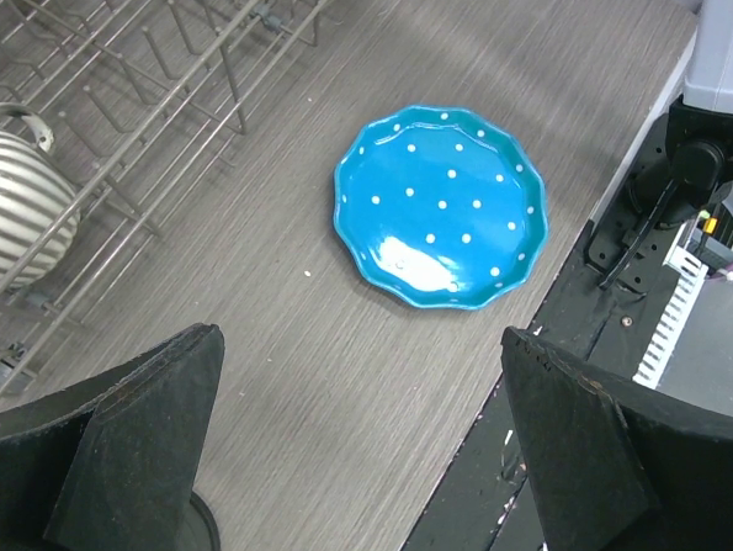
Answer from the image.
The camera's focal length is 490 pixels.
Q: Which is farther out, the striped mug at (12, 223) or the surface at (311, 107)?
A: surface at (311, 107)
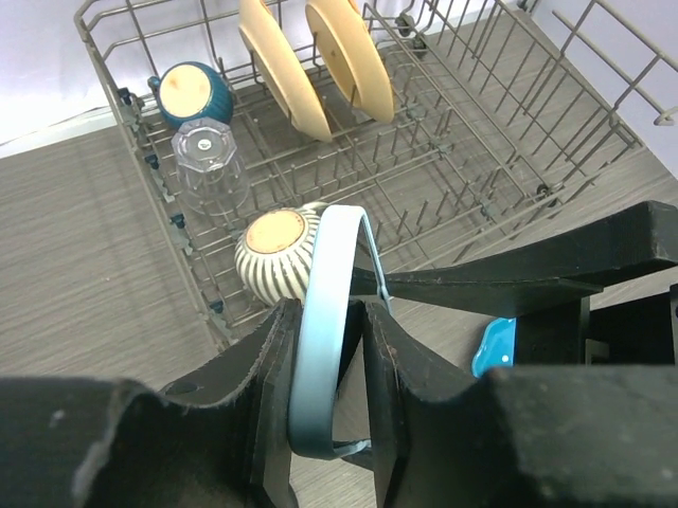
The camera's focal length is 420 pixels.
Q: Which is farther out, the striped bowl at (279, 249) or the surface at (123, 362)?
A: surface at (123, 362)
